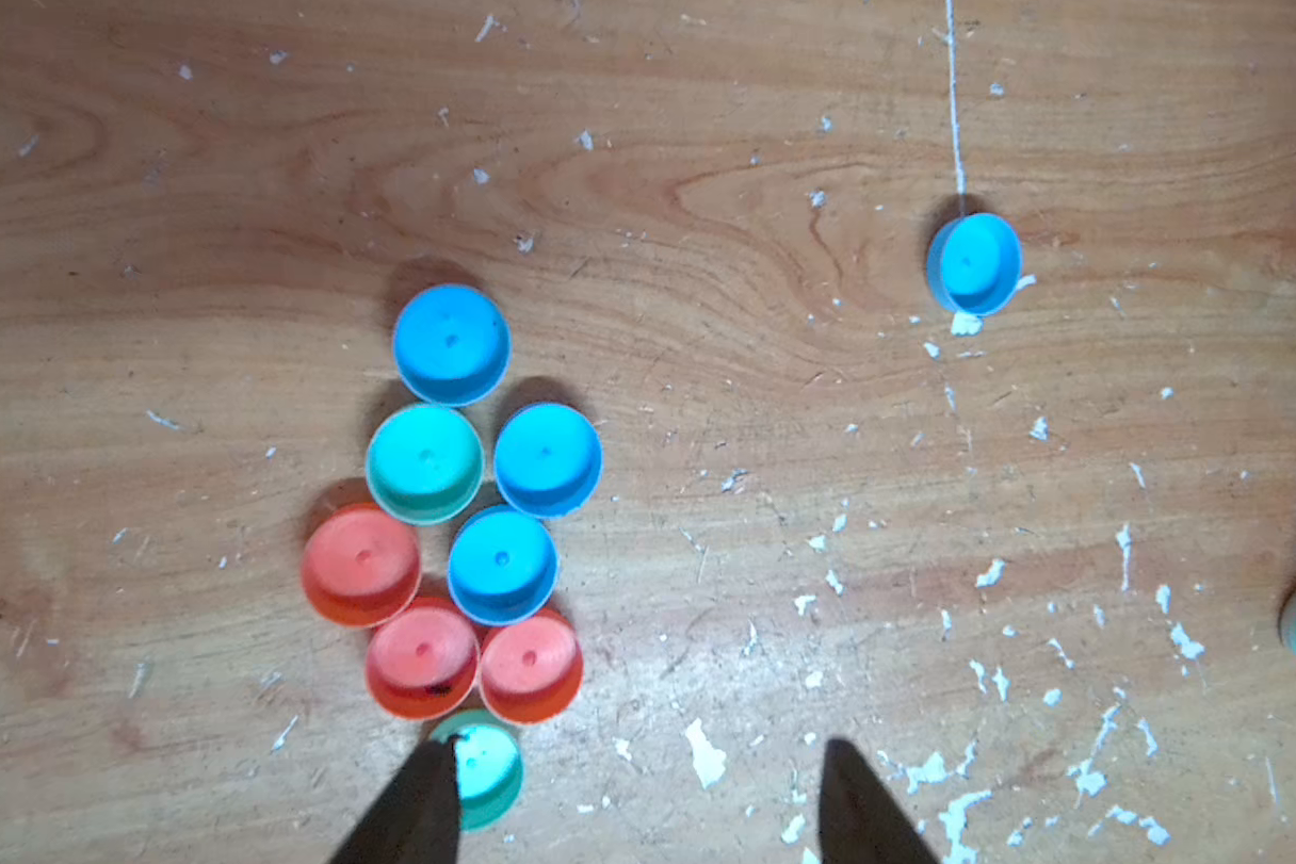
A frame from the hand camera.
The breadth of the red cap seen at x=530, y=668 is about 0.027 m.
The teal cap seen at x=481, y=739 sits 0.182 m from the camera.
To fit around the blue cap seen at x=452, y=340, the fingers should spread 0.027 m.
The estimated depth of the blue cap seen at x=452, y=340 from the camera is 0.170 m.
